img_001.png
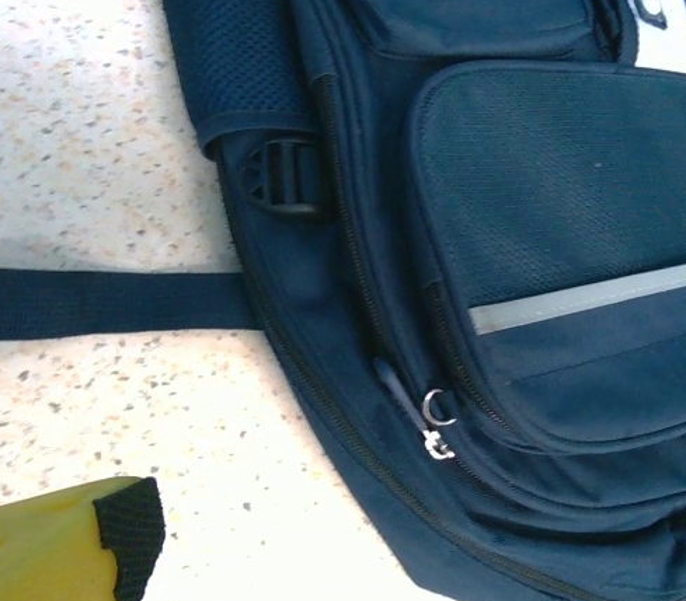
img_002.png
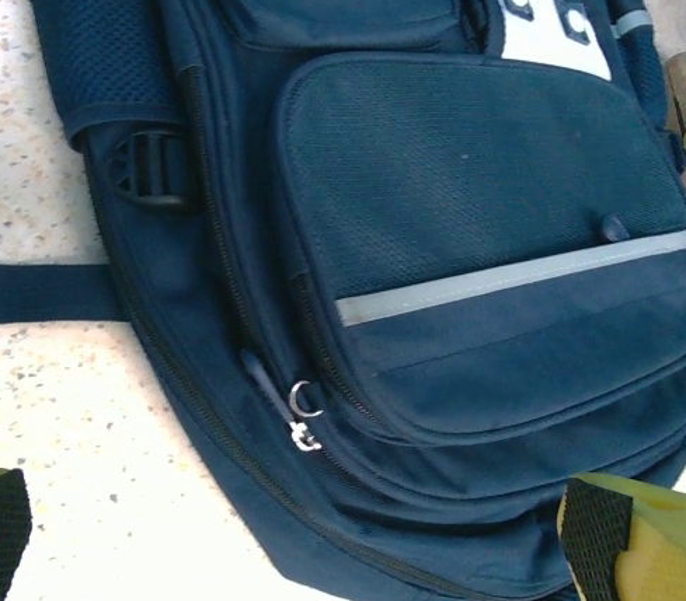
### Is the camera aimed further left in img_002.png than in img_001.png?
no

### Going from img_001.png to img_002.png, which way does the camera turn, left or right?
right

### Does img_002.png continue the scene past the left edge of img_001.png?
no

